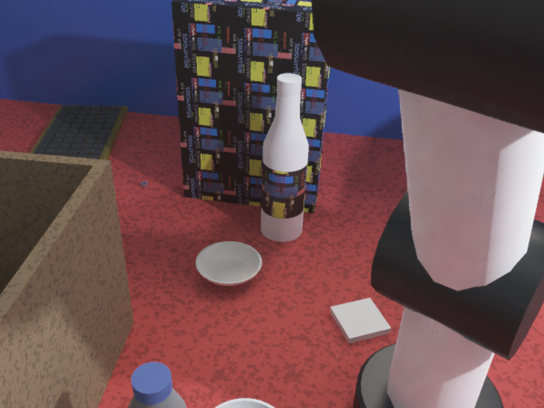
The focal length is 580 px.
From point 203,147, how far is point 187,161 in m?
0.04

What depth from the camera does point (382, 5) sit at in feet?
0.81

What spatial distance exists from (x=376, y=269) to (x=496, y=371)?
0.889 feet

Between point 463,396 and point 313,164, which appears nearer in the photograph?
point 463,396

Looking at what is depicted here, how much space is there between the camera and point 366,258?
80.0 cm

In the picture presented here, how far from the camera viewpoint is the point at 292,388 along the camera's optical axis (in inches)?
24.22

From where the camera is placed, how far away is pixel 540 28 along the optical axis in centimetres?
21.4

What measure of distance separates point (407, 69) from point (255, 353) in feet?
1.50

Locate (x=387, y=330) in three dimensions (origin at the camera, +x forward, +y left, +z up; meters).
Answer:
(0.681, -0.135, -0.147)

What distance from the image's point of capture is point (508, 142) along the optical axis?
298 millimetres

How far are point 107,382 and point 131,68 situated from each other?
667 millimetres

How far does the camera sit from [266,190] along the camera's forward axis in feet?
2.59

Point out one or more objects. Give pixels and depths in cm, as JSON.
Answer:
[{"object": "bottle", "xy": [284, 165], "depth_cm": 75.4}]

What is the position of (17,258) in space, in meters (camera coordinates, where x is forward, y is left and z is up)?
(0.631, 0.276, -0.059)

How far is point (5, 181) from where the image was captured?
1.886 ft

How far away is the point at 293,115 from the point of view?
73.2 centimetres
